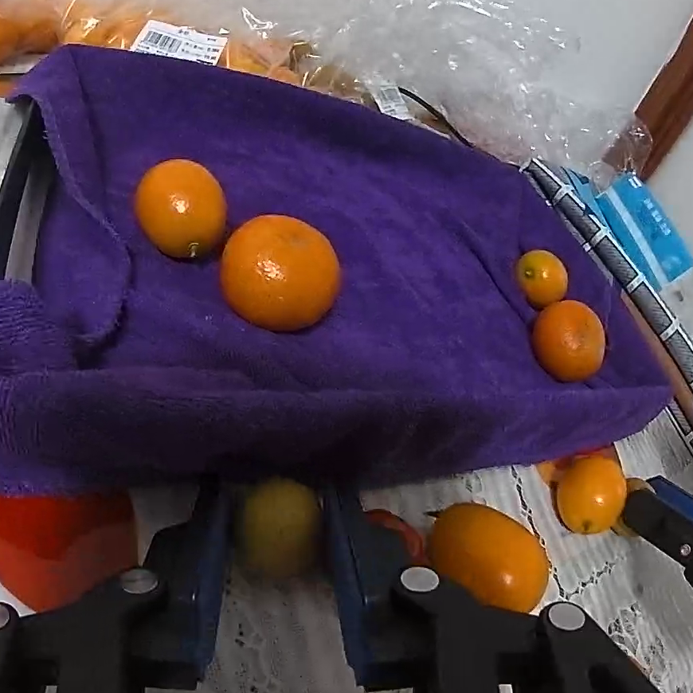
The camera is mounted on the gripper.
- A list of the two items meant to run from left to right was accidentally written right to left. Which item heads that mistaken list, the yellow-brown round fruit near (481,548) or the small orange near (282,275)? Answer in JSON.
- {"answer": "the yellow-brown round fruit"}
- Someone directly behind the camera, looking where it looks, wants to face the yellow-brown round fruit near (481,548). Should they turn right or left? Answer in JSON.
- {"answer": "right"}
- To shove the purple towel near (56,408) toward the middle of the image, which side of it do you press on, left or right? Answer in JSON.
- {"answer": "left"}
